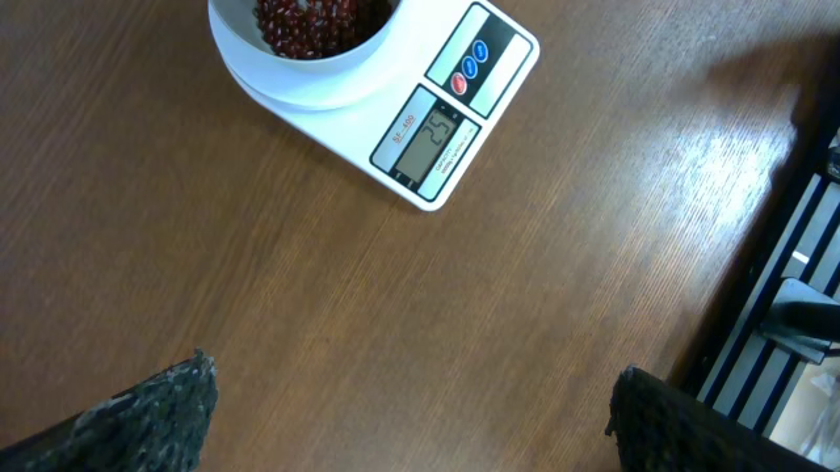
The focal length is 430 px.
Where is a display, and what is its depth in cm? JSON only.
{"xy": [439, 126], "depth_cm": 30.8}
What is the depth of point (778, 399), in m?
0.31
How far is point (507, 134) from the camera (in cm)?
32.7
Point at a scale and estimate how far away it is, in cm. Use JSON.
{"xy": [400, 112], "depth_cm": 30.4}
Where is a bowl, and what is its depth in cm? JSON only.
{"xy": [316, 66], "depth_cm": 25.2}
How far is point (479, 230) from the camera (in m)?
0.32
